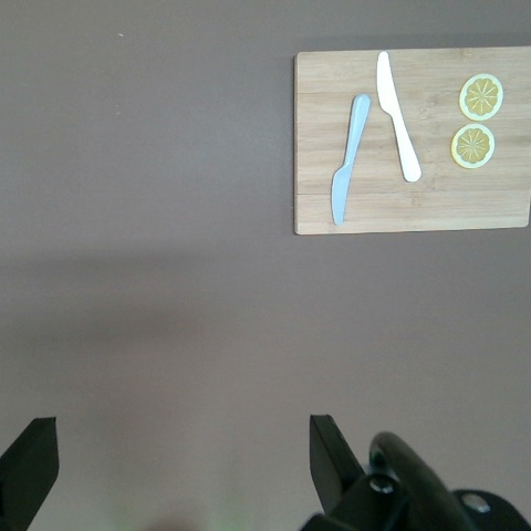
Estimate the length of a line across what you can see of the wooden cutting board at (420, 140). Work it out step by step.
Physical span ≈ 24.2 cm
Edges: (418, 49), (422, 230)
Span in pixels = √((422 - 418)² + (230 - 49)²) = 181 px
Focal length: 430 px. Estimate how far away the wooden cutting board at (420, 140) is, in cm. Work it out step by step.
Depth = focal length · physical span / span in pixels = 430 · 24.2 / 181 = 57.5 cm
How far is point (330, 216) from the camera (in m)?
0.593
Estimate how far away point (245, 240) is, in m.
0.609
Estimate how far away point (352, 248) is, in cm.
61.5
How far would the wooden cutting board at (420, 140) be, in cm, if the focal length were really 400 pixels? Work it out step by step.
Depth = focal length · physical span / span in pixels = 400 · 24.2 / 181 = 53.5 cm
